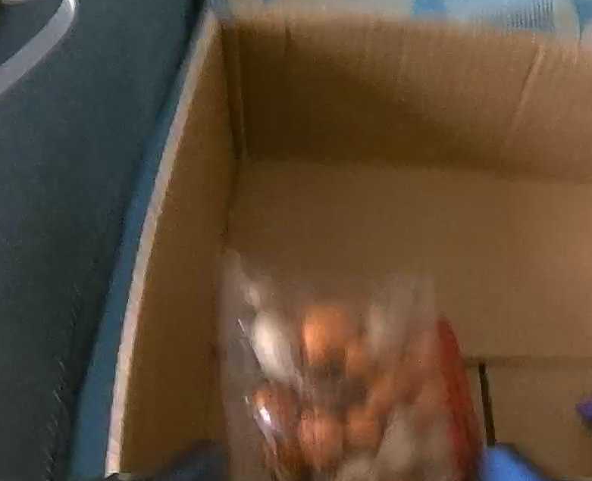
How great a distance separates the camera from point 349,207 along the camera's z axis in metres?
0.324

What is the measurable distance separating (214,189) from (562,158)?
0.701ft

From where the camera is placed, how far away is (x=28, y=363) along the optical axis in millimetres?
222

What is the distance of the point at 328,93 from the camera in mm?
307

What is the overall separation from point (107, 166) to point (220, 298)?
0.103m

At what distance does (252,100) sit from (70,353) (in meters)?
0.165

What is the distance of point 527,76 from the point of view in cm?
28.4

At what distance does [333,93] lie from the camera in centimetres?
30.6

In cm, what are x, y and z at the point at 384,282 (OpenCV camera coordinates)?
(4.6, 2.2, 29.4)

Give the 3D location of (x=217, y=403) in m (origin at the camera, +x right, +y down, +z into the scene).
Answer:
(-0.038, 0.075, 0.254)

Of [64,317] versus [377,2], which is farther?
[377,2]

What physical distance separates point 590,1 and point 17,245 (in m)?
0.516

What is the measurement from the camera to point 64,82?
0.889 ft

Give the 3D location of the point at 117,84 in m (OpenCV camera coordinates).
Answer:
(-0.109, -0.096, 0.325)

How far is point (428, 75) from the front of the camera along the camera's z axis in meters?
0.292

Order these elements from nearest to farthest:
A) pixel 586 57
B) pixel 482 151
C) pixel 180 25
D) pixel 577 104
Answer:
pixel 586 57 → pixel 577 104 → pixel 482 151 → pixel 180 25

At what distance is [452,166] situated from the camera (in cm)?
34.3

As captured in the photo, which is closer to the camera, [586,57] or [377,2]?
[586,57]

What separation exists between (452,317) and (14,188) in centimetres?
22.2

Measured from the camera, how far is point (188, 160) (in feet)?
0.758

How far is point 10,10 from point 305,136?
7.15 inches

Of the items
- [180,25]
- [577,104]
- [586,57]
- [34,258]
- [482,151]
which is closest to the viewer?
[34,258]

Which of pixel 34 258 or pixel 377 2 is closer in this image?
pixel 34 258
